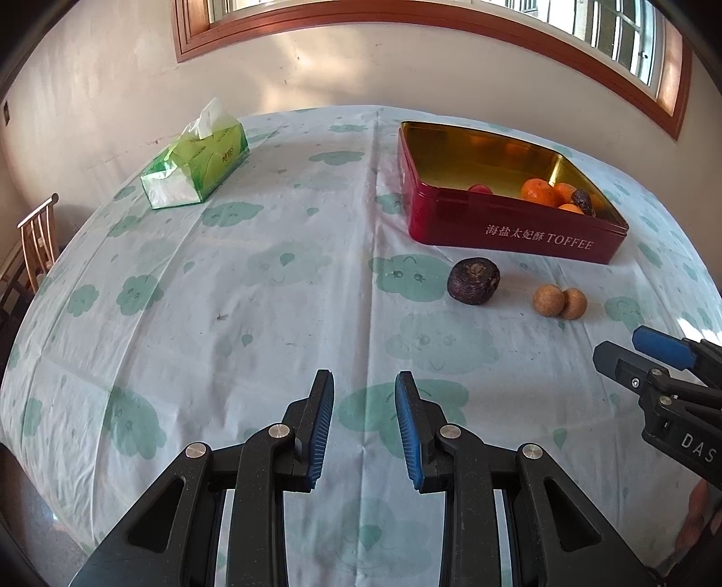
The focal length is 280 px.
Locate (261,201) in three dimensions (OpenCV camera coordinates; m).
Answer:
(-0.103, -0.106, 0.256)

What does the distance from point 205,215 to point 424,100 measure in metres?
0.582

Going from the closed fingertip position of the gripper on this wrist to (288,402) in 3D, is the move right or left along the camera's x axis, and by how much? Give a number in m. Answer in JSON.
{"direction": "left", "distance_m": 0.040}

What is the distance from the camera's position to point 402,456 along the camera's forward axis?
4.87 inches

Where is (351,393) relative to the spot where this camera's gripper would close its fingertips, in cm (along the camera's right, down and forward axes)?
(-0.6, 1.3, 1.4)

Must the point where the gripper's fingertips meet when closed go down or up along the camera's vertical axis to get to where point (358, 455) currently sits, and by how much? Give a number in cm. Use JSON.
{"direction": "down", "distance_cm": 4.0}

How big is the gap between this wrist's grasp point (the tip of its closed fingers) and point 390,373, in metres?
0.026

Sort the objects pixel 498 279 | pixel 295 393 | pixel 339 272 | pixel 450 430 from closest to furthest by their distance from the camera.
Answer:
pixel 450 430
pixel 295 393
pixel 498 279
pixel 339 272

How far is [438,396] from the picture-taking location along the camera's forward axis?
14.2cm

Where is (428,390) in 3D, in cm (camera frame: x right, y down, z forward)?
(3.6, 4.7, 14.5)

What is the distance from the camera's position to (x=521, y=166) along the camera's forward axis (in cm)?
30.6

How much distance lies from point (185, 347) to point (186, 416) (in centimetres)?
4.9

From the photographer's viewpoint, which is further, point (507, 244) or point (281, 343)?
point (507, 244)

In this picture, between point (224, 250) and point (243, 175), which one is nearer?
point (224, 250)

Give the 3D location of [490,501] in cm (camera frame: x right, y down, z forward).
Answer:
(2.9, 4.4, 4.6)

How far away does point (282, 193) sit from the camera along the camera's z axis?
26.2cm

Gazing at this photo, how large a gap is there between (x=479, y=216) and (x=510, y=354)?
0.103 metres

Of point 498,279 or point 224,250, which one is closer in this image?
point 498,279

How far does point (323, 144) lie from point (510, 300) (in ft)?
1.050

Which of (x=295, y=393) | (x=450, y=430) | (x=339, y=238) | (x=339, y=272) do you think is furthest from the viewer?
(x=339, y=238)

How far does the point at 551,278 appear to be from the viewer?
0.195m

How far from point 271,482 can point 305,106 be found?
2.533 ft

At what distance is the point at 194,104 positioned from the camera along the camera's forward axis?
0.547 meters

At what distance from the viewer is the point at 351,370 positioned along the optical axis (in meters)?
0.152

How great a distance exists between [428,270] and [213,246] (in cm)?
18.3

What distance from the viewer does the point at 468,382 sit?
147 mm

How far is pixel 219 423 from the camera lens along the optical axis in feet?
0.428
